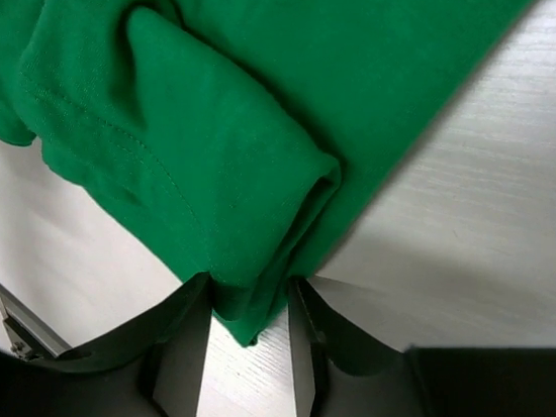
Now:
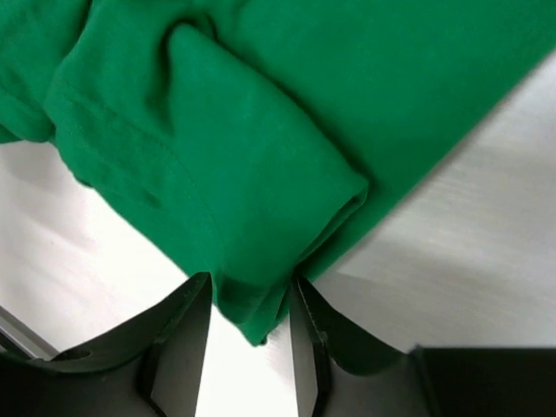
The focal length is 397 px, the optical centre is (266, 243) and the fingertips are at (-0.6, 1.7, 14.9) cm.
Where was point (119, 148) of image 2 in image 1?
[92, 145]
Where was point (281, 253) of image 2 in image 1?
[255, 248]
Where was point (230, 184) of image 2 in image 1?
[199, 174]
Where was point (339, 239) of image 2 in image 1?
[320, 231]
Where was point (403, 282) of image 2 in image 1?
[393, 278]
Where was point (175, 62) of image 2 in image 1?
[134, 48]
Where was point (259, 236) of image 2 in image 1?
[230, 229]
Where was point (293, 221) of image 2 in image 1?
[263, 212]
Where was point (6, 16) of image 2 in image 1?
out of view
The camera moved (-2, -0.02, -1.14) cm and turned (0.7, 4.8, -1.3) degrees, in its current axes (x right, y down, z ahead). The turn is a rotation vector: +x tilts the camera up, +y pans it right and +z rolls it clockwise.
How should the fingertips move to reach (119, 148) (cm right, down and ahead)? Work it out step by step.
In image 1: (92, 145)
Lens distortion: small
Without the rotation = (92, 145) rotated by (-0.7, -4.8, 1.3) degrees = (54, 142)
Parallax in x = 54 − 119 = -65 px
Pixels from centre = 54 − 266 = -212 px
Depth = (focal length × move right − pixels from centre × move ahead) / parallax = (397 × (-2) − (-212) × (-1.14)) / (-65) = (-794 − 241.68) / (-65) = -1035.68 / (-65) = 15.9 cm
Right of the camera = (x − centre x) × depth / focal length = (119 − 266) × 15.9 / 397 = -5.9 cm
Down from the camera = (y − centre y) × depth / focal length = (148 − 243) × 15.9 / 397 = -3.8 cm
From the fingertips = (right, down, depth) − fingertips = (-5.9, -3.8, 15.9) − (-0.6, 1.7, 14.9) = (-5.3, -5.5, 1.0) cm
Between the fingers? no
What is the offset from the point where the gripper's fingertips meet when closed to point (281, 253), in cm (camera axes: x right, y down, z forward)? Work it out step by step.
In image 1: (255, 248)
Lens distortion: small
Without the rotation = (255, 248) rotated by (-0.7, -4.8, 1.3) degrees = (221, 252)
Parallax in x = 221 − 281 = -60 px
Pixels from centre = 221 − 266 = -45 px
Depth = (focal length × move right − pixels from centre × move ahead) / parallax = (397 × (-2) − (-45) × (-1.14)) / (-60) = (-794 − 51.3) / (-60) = -845.3 / (-60) = 14.1 cm
Right of the camera = (x − centre x) × depth / focal length = (281 − 266) × 14.1 / 397 = 0.5 cm
Down from the camera = (y − centre y) × depth / focal length = (253 − 243) × 14.1 / 397 = 0.4 cm
From the fingertips = (right, down, depth) − fingertips = (0.5, 0.4, 14.1) − (-0.6, 1.7, 14.9) = (1.1, -1.3, -0.8) cm
Between the fingers? maybe
